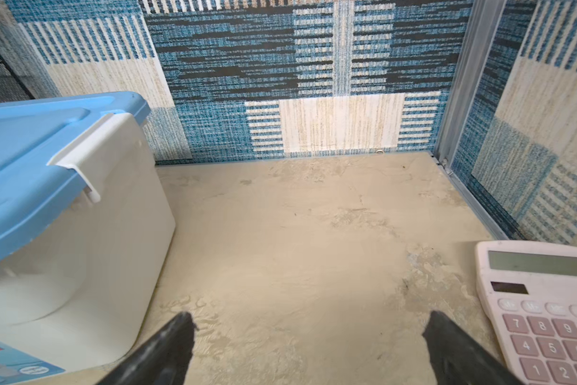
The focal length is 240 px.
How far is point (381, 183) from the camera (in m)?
0.434
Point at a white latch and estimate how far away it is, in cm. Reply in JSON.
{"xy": [94, 153], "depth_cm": 18.5}
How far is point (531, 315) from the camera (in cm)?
23.0
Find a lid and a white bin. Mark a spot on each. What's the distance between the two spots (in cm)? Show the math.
Lid: pixel (32, 138), depth ≈ 20.1 cm
White bin: pixel (70, 248), depth ≈ 17.1 cm
Difference in the image plane ≈ 10.0 cm
Depth difference = 20.1 - 17.1 = 3.0 cm
Total distance = √(difference in the image plane² + depth difference²) = √(10.0² + 3.0²) = 10.4 cm
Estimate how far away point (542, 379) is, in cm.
19.9
